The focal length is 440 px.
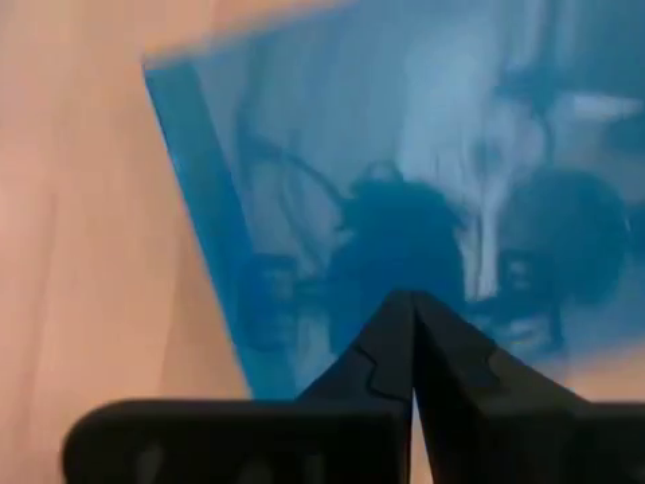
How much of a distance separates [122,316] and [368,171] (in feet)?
0.328

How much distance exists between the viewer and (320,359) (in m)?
0.134

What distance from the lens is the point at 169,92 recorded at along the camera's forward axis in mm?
133

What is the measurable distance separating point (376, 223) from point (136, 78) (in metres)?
0.098

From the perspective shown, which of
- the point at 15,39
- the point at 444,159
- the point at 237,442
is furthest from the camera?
the point at 15,39

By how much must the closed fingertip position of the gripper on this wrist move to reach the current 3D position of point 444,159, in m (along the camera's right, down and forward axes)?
(0.016, -0.042, 0.018)

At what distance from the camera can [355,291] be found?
0.430 feet

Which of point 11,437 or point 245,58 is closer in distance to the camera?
point 245,58

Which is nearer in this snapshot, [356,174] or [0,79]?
[356,174]

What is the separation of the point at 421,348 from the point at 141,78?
133mm

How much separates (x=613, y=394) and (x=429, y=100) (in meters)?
0.116

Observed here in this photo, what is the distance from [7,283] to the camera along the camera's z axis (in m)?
0.162

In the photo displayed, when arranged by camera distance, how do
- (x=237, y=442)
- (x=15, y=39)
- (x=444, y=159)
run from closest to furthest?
(x=237, y=442) → (x=444, y=159) → (x=15, y=39)

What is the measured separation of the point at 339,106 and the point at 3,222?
12.6 centimetres

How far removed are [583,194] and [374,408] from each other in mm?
117

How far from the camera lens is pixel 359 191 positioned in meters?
0.129

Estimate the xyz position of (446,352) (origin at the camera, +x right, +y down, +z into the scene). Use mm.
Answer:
(20, 18, 70)

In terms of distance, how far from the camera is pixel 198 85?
13.2 cm

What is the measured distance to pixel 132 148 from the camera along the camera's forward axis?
0.156 meters

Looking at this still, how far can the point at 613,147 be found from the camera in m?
0.122

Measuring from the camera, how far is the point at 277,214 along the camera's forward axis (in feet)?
0.434

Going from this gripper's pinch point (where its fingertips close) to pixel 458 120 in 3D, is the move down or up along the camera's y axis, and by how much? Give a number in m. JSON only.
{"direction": "up", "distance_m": 0.054}

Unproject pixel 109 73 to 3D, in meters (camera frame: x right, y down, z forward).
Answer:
(-0.073, -0.058, 0.156)

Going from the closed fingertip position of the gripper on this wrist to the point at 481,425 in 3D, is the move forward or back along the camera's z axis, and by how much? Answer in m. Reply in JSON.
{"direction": "back", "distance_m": 0.055}

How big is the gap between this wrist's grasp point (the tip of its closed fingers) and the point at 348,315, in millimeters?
27

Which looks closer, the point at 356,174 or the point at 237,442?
the point at 237,442

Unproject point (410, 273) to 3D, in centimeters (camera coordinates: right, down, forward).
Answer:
(2.6, 0.9, 12.8)
